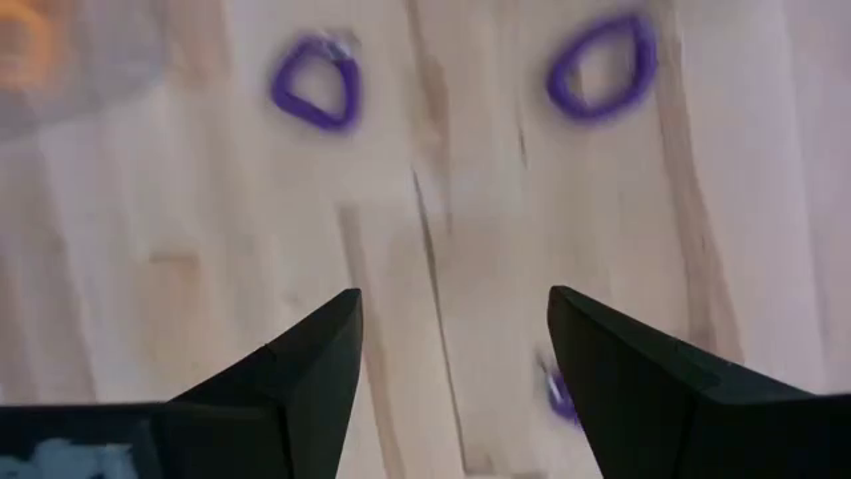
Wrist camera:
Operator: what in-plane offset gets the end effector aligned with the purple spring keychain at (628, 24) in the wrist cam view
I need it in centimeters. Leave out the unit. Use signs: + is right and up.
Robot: +8.4, +7.8
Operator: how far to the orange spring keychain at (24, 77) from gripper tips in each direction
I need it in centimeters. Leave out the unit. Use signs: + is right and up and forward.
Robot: -24.9, +5.5, +17.6
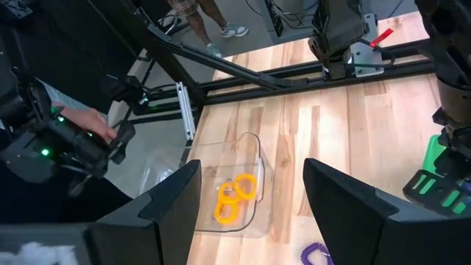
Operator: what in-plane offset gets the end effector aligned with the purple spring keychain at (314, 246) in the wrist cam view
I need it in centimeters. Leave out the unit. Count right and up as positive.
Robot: +11.7, -25.1
